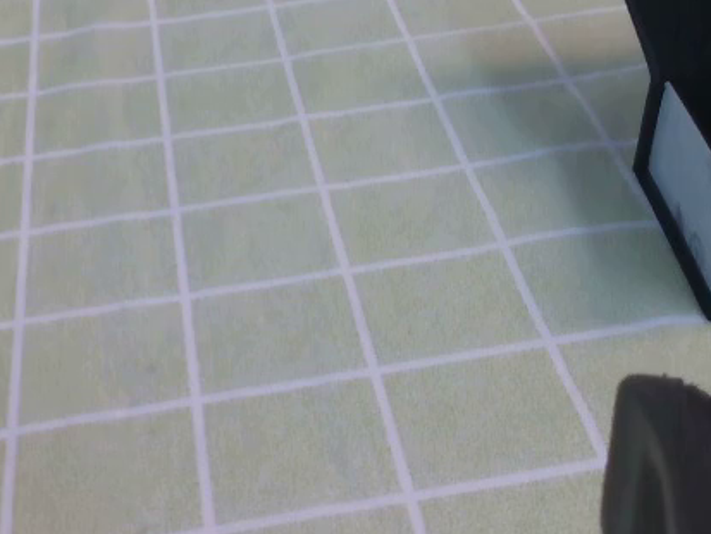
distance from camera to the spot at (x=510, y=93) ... 0.361 metres
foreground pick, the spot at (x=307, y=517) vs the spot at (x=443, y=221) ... the spot at (x=307, y=517)
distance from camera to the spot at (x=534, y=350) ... 0.282 metres
